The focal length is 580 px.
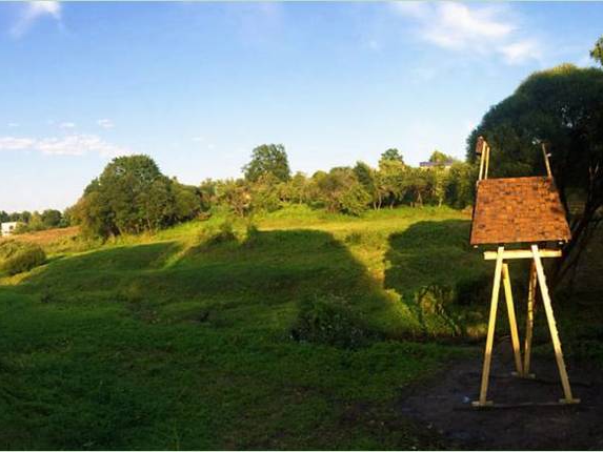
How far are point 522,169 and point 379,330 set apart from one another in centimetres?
567

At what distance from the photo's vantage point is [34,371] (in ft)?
43.2

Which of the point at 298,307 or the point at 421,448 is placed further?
the point at 298,307

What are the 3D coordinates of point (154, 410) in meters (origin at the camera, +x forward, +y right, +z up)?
(10.80, -2.73, -3.43)

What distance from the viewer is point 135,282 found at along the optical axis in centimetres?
2620

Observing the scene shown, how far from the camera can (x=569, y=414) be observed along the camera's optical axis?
928cm

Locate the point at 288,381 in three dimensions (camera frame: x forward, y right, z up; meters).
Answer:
(12.33, -0.27, -3.28)

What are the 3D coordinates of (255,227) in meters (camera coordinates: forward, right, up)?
(34.31, -2.72, -0.09)

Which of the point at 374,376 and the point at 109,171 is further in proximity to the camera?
the point at 109,171

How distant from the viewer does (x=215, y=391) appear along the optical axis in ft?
39.0

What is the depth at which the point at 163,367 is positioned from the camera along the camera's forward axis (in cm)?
1376

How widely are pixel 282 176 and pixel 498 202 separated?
68.4 metres

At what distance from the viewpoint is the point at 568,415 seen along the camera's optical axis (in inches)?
364

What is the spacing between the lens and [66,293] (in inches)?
1025

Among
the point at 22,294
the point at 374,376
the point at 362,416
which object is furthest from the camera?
the point at 22,294

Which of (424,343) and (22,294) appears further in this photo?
(22,294)

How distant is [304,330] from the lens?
15683mm

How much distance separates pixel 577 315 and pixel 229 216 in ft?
125

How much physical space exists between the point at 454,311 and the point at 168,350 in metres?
8.23

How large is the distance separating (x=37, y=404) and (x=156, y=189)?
1553 inches

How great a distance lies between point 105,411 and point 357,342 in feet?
21.2

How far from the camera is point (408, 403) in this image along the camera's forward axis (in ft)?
35.2

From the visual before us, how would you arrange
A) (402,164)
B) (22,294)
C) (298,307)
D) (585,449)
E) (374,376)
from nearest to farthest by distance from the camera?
1. (585,449)
2. (374,376)
3. (298,307)
4. (22,294)
5. (402,164)
